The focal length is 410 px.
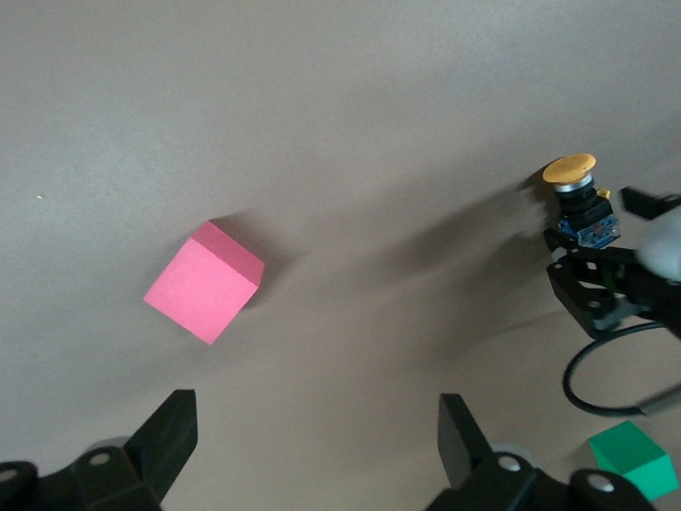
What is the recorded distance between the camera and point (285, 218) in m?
0.34

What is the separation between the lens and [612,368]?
0.42 m

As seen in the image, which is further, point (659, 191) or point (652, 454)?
point (652, 454)

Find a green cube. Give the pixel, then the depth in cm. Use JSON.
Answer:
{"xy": [635, 459], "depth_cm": 40.5}

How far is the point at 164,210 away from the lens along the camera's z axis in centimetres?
33.3

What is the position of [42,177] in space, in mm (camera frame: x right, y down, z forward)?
(-234, -64, 317)

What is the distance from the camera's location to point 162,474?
0.12m

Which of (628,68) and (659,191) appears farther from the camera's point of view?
(659,191)

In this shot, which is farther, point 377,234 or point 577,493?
point 377,234

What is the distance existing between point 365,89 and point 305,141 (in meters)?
0.06

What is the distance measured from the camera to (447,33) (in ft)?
1.02

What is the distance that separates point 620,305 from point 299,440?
0.31 metres

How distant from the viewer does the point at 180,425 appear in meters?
0.14

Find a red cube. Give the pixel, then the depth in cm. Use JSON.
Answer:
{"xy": [204, 281], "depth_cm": 29.3}

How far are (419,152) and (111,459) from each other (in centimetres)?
29.8

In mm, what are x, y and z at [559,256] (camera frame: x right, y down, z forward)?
(190, -4, 362)

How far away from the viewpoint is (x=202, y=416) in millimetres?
394

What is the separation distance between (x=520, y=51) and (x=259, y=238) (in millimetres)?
257

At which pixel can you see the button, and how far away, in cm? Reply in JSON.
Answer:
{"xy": [580, 196], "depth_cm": 32.9}

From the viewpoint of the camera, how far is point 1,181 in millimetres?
315
